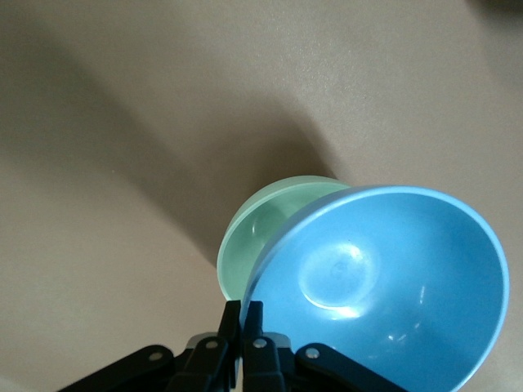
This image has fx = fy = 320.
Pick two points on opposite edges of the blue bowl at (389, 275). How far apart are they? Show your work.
Real size ~ 11.0 cm
Edge pixels: (271, 238), (503, 319)
Size in pixels = sqrt((503 - 271)**2 + (319 - 238)**2) = 246 px
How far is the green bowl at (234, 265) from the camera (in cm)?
24.2
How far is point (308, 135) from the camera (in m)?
0.25
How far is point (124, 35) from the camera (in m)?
0.20
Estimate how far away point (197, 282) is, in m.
0.30
